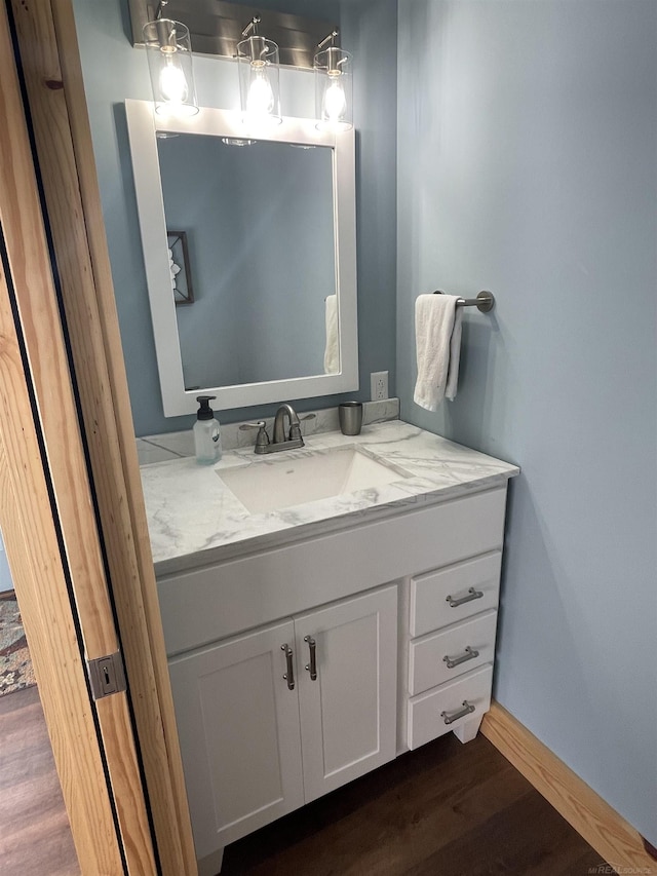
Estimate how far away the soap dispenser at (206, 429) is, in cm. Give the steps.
Opposite edges: (202, 394), (210, 465)
Real size ≈ 19.5 cm
Apparent size = √((210 - 202)² + (465 - 394)²) = 71 px
Focal length ≈ 530 px
Distance from the camera = focal length × real size / apparent size = 530 × 19.5 / 71 = 145.6 cm
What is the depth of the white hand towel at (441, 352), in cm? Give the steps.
Opposite edges: (439, 293), (433, 412)
Real size ≈ 32.4 cm
Apparent size = √((439 - 433)² + (412 - 293)²) = 119 px
Distance from the camera = focal length × real size / apparent size = 530 × 32.4 / 119 = 144.3 cm
